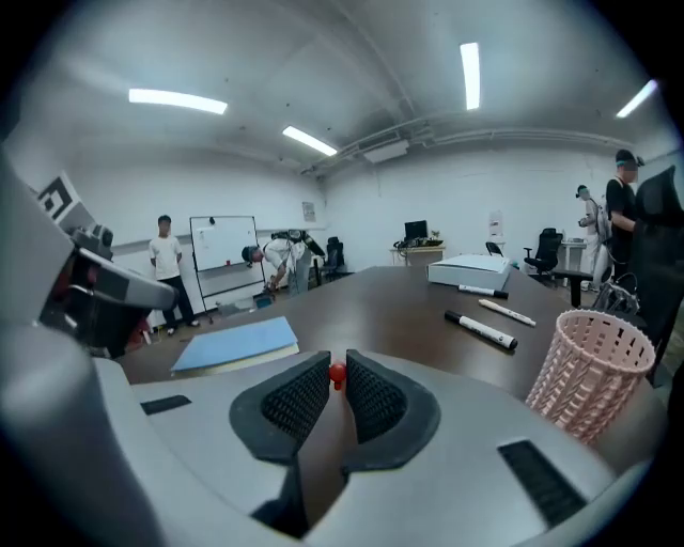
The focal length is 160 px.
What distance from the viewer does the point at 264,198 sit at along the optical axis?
10.871ft

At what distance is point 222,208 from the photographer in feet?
8.619

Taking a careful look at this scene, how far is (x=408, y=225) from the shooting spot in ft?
9.937

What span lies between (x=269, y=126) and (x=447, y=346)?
3.869m

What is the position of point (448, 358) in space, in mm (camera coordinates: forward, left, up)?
(181, -149, -120)

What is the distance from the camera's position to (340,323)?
33.3 cm

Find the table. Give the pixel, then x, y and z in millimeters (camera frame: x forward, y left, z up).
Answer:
(363, 321), at (330, -52, -106)

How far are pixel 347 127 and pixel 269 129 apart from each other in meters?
1.652

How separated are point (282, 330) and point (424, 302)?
13.19 inches

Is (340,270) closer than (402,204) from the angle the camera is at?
No

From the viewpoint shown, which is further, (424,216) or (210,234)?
(424,216)

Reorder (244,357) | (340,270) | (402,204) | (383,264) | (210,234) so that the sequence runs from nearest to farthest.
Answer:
1. (244,357)
2. (210,234)
3. (402,204)
4. (383,264)
5. (340,270)

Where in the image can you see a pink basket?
[587,368]

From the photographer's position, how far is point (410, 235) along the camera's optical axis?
3015mm

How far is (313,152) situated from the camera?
11.455ft

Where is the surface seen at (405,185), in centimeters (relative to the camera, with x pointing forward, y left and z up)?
(332.5, -152.8, 197.9)

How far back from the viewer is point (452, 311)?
30.3 cm

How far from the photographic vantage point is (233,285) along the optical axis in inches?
111.90

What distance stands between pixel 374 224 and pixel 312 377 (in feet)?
13.742
